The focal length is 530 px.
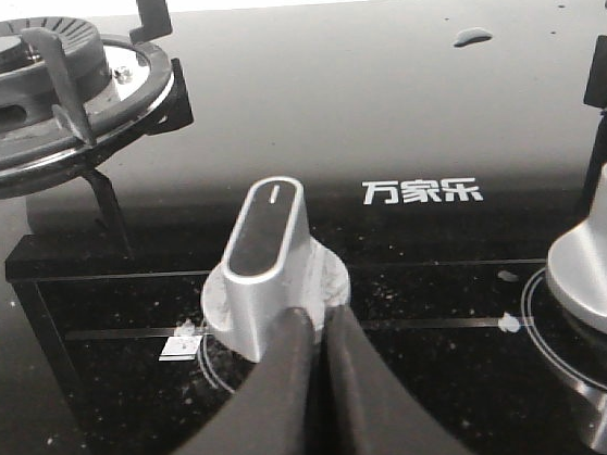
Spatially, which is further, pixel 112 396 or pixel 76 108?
pixel 76 108

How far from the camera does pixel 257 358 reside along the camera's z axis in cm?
14.4

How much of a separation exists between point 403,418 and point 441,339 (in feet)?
0.298

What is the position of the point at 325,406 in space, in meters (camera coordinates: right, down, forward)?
(0.004, 0.033, 0.102)

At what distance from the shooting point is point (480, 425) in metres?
0.139

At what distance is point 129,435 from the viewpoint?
14.7 centimetres

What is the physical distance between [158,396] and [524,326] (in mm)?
108

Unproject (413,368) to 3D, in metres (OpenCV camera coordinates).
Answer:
(0.031, 0.040, 0.154)

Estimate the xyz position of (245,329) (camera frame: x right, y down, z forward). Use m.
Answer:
(-0.015, 0.026, 0.139)

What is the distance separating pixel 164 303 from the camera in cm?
18.3

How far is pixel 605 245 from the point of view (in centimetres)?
14.6

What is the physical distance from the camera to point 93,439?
0.147m

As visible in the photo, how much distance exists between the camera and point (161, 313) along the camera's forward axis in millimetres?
179

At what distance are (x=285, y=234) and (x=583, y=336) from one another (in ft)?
0.298

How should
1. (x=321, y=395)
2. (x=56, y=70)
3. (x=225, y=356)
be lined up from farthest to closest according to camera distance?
(x=56, y=70) → (x=225, y=356) → (x=321, y=395)

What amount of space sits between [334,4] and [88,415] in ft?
1.231

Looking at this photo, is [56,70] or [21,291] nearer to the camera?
[21,291]

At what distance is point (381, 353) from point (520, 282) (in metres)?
0.054

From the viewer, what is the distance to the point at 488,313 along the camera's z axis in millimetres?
166

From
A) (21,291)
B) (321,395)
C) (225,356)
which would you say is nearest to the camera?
(321,395)

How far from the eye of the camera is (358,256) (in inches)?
7.54

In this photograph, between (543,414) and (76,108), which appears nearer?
(543,414)

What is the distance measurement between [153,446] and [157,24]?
28.9 cm
